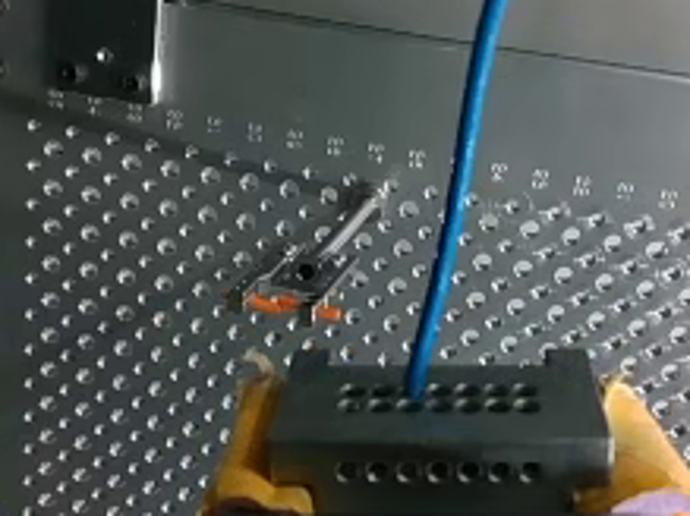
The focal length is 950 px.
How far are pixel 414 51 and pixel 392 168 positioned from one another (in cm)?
5.6

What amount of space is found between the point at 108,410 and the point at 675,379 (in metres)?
0.30

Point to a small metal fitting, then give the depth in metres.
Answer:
(300, 272), 0.351 metres

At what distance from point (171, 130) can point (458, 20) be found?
15.0 cm

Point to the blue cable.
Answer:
(467, 152)

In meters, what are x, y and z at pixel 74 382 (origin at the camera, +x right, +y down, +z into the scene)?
(-0.145, 0.067, 0.524)

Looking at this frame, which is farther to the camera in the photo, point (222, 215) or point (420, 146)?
point (222, 215)

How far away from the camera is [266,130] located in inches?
18.32

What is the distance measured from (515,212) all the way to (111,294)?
0.703 ft

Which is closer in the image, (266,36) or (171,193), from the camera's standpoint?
(266,36)

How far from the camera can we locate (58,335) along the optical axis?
1.701ft

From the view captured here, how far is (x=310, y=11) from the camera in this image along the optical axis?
0.45m

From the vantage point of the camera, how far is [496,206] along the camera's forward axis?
45.1cm

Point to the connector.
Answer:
(439, 457)

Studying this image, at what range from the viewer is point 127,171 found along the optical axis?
1.592 ft

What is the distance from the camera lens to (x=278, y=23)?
450mm

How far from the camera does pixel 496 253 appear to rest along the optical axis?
45.8cm

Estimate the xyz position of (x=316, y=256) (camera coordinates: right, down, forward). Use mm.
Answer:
(-11, -1, 359)

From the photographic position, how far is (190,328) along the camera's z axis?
502 mm
